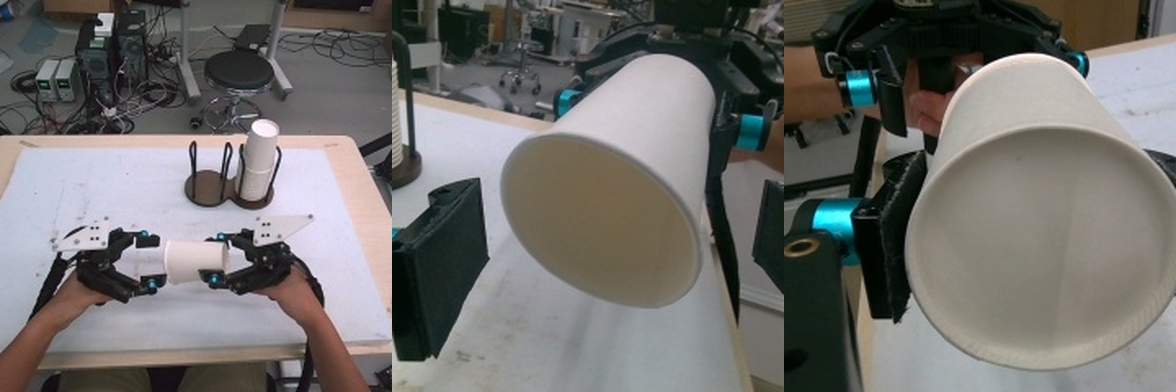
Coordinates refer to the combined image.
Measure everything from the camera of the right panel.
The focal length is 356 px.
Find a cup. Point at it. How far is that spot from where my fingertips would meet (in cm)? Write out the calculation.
Where the fingertips would meet: at (1030, 223), depth ≈ 11.2 cm
Cup: at (1041, 221), depth ≈ 7.5 cm
Ahead = object depth - fingertip depth = 7.5 - 11.2 = -3.7 cm
Right of the fingertips ≈ -0.1 cm
Down from the fingertips ≈ -0.3 cm
Total distance = √(ahead² + right² + down²) = √((-3.7)² + (-0.1)² + (-0.3)²) = 3.7 cm
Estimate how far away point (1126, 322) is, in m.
0.083
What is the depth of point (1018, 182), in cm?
7.2
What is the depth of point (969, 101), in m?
0.096
